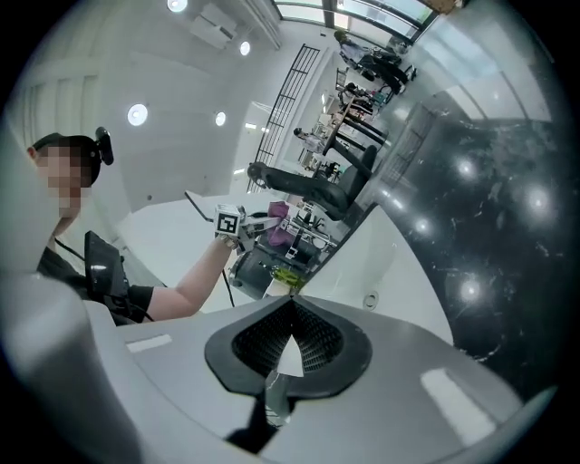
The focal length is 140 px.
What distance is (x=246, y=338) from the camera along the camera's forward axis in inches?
2.20

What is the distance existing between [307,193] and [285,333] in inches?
37.96

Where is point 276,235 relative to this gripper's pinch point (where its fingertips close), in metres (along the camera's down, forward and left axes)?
(-0.031, 0.337, 0.037)

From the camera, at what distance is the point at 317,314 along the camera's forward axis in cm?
7.0

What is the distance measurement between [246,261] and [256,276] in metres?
0.20

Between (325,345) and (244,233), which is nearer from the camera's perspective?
(325,345)

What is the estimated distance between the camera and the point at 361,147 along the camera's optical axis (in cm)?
216.6

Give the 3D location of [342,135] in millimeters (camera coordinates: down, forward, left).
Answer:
(-1705, 2152, -948)

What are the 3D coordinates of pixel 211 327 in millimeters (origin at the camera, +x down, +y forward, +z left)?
(49, 54, 39)

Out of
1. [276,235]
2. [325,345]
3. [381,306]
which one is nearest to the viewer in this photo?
[325,345]

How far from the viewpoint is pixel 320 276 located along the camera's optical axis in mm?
448

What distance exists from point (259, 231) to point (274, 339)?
354mm

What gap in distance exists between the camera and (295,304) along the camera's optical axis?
0.300ft

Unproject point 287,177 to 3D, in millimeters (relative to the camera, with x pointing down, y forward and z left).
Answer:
(-326, 841, 17)

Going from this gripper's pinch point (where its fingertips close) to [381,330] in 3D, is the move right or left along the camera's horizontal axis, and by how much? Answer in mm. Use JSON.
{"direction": "right", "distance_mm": 50}

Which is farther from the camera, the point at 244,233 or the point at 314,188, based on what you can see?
the point at 314,188

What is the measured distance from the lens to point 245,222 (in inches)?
14.89

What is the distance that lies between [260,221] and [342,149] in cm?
71.7

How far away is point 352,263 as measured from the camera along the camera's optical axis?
376 mm

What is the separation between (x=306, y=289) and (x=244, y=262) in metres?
1.07

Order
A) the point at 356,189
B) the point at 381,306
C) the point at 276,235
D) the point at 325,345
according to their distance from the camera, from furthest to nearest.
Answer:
1. the point at 356,189
2. the point at 276,235
3. the point at 381,306
4. the point at 325,345

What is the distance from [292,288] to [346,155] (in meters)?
0.83

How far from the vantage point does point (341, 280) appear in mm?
418

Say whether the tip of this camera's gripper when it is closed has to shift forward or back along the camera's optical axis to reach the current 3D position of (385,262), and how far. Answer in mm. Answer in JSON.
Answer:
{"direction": "forward", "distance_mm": 216}

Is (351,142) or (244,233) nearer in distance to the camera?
(244,233)

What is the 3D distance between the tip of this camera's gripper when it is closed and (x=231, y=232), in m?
0.30

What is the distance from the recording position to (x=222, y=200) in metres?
3.46
